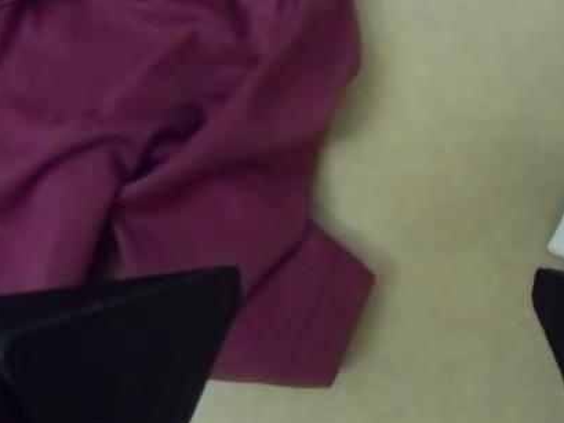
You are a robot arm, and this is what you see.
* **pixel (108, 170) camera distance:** 17.3 cm.
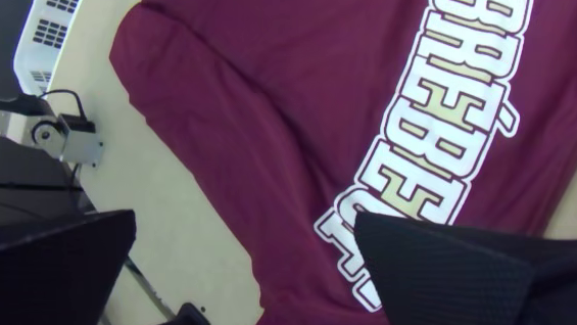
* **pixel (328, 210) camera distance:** 28.9 cm.
